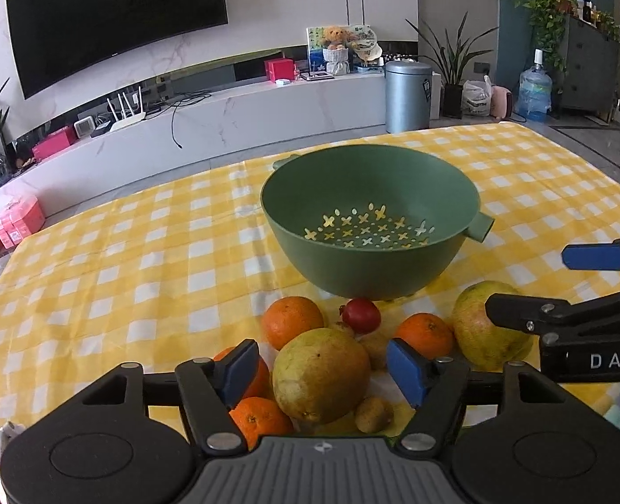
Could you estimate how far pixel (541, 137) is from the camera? 0.59 metres
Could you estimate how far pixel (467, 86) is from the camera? 1.84 metres
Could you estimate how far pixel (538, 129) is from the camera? 1.80 metres
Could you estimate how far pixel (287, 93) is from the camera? 1.55 metres
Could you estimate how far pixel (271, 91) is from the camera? 1.52 metres
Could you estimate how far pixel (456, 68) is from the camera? 1.74 metres
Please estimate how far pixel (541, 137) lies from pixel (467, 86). 1.61 metres
